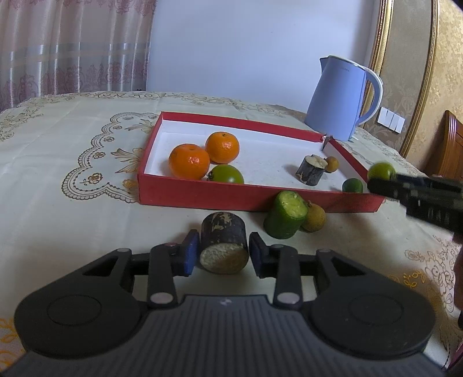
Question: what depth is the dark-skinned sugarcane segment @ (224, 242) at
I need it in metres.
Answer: The depth is 0.128 m.

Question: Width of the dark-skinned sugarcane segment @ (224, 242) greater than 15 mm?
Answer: yes

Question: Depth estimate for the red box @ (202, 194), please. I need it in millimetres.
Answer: Looks like 190 mm.

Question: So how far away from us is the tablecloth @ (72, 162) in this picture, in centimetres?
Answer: Close to 21.9 cm.

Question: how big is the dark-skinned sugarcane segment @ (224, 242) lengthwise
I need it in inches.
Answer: 1.7 in.

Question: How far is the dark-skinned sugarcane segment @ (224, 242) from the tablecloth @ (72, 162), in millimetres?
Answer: About 219 mm.

